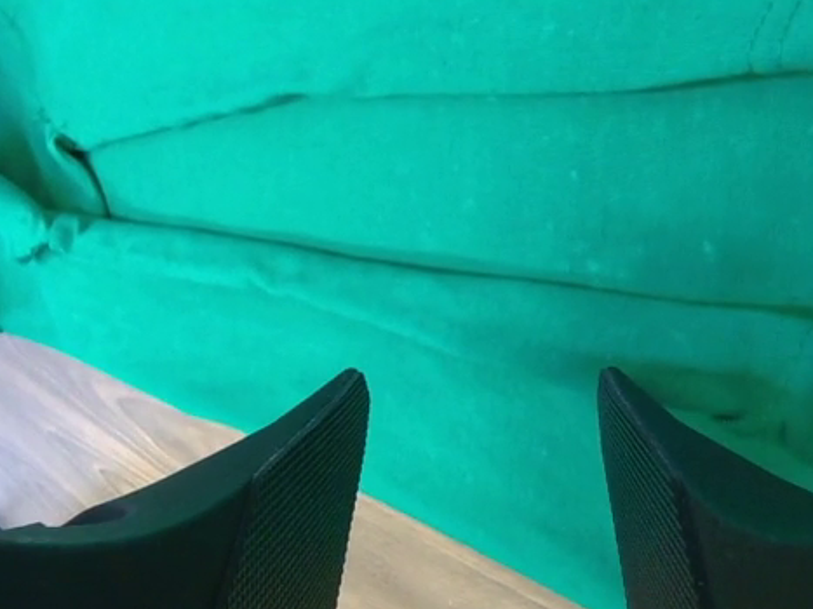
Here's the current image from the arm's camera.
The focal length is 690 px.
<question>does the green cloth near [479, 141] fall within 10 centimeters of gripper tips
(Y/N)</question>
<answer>Y</answer>
